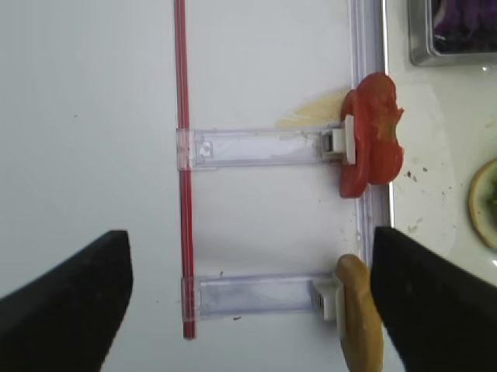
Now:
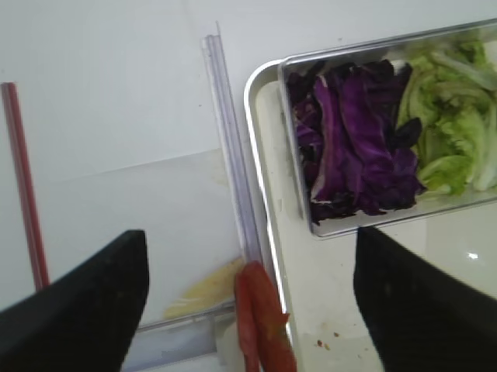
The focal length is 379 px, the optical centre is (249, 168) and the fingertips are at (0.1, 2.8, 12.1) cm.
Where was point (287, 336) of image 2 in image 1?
[396, 136]
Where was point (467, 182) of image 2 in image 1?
out of view
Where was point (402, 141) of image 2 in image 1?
out of view
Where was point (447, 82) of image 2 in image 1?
out of view
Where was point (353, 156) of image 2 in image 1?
out of view
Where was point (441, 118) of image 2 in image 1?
out of view
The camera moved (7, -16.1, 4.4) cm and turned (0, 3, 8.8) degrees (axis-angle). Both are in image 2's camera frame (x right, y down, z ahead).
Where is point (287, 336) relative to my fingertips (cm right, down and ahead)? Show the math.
In image 1: (396, 136)
Lens distortion: small
With the camera's turn undone = (396, 136) rotated by (0, -3, -8.8) degrees = (367, 116)
Parallax in y = 116 - 336 = -220 px
Pixels from centre = 116 - 168 = -52 px
Depth = (focal length * move down - pixels from centre * move ahead) / parallax = (379 * (-16.1) - (-52) * 4.4) / (-220) = (-6101.9 - (-228.8)) / (-220) = -5873.1 / (-220) = 26.7 cm
Right of the camera = (x - centre x) * depth / focal length = (287 - 249) * 26.7 / 379 = 2.7 cm
Down from the camera = (y - centre y) * depth / focal length = (336 - 168) * 26.7 / 379 = 11.8 cm
From the fingertips = (right, down, depth) - fingertips = (2.7, 11.8, 26.7) - (0.1, 2.8, 12.1) = (2.6, 9.0, 14.6) cm
Would closing now pinch that exact spot? no
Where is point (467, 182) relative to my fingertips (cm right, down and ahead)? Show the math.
In image 1: out of view, so can't triangulate
Depth ≈ 29.8 cm
Right of the camera ≈ 16.9 cm
Down from the camera ≈ 1.1 cm
From the fingertips = (right, down, depth) - fingertips = (16.9, 1.1, 29.8) - (0.1, 2.8, 12.1) = (16.8, -1.7, 17.7) cm
Would closing now pinch that exact spot? no
